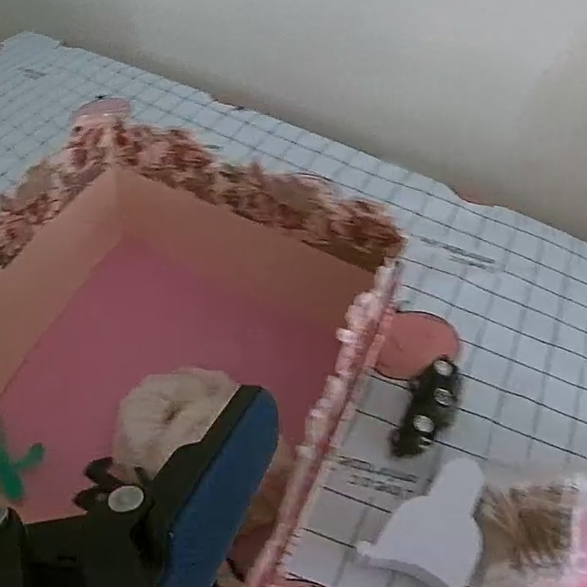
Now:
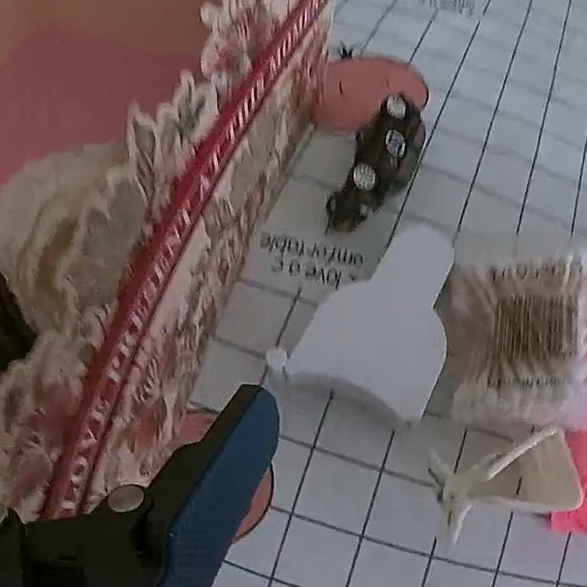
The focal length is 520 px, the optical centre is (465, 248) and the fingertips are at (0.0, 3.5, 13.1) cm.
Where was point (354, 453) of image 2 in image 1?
out of view
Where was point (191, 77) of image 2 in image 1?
[335, 378]
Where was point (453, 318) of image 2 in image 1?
[484, 522]
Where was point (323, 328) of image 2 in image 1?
[395, 528]
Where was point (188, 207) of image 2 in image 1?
[324, 455]
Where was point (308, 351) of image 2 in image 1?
[385, 544]
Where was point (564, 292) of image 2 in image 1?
[563, 505]
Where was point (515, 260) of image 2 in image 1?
[528, 483]
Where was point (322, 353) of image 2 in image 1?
[394, 545]
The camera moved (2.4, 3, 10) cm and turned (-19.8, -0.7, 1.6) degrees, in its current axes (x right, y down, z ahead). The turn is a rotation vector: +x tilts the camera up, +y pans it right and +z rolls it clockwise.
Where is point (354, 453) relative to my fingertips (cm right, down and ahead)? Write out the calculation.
Same point in image 1: out of view, so can't triangulate
Depth ≈ 20.3 cm
Right of the camera ≈ -4.6 cm
Down from the camera ≈ 8.6 cm
From the fingertips = (right, down, depth) - fingertips = (-4.6, 8.6, 20.3) - (0.0, 3.5, 13.1) = (-4.6, 5.1, 7.2) cm
Between the fingers? no
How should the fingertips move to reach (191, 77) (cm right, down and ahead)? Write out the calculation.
Same point in image 1: (335, 378)
Lens distortion: too large to triangulate
Depth ≈ 12.9 cm
Right of the camera ≈ -7.9 cm
Down from the camera ≈ -4.9 cm
From the fingertips = (right, down, depth) - fingertips = (-7.9, -4.9, 12.9) - (0.0, 3.5, 13.1) = (-7.9, -8.4, -0.2) cm
Between the fingers? no
